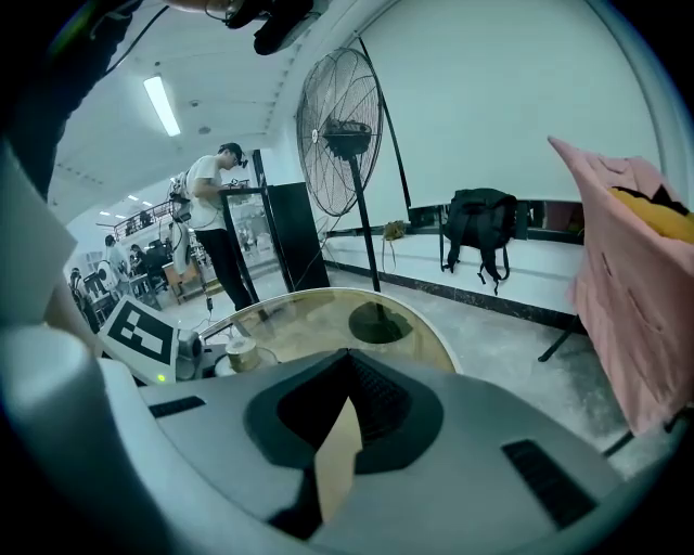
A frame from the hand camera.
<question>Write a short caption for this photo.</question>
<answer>A fisheye view from a gripper shows a glass table, a tall fan and people in a bright room.</answer>
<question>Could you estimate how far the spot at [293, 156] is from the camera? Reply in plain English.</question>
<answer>It's roughly 2.22 meters from the lens.</answer>
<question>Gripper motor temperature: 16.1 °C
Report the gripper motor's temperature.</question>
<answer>The gripper motor's temperature is 16.1 °C.</answer>
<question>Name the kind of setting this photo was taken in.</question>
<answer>A large indoor workspace</answer>
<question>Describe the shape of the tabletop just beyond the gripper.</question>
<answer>Round</answer>
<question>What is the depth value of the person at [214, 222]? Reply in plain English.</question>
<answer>Depth: 0.97 meters.</answer>
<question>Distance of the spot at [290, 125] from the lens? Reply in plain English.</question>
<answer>2.05 meters from the camera.</answer>
